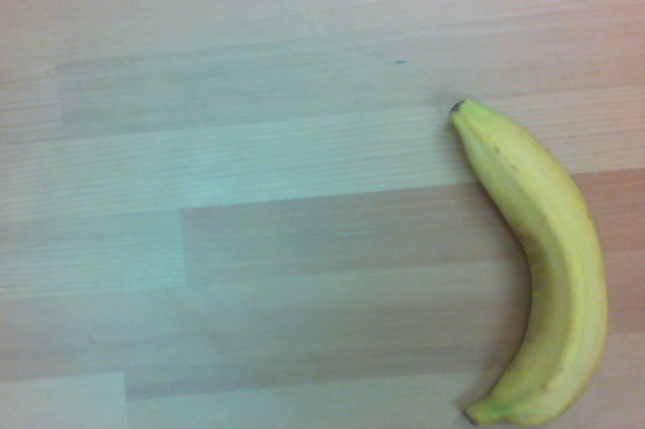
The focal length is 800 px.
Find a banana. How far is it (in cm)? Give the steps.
Position in the image: (543, 276)
Endpoints: (525, 130), (538, 424)
Size in the image = √((538 - 525)² + (424 - 130)²) = 294 px
Real size ≈ 14.8 cm
Distance = focal length × real size / size in the image = 800 × 14.8 / 294 = 40.3 cm
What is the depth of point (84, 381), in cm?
44.1
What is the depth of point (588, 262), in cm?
39.8
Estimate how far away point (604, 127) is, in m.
0.436
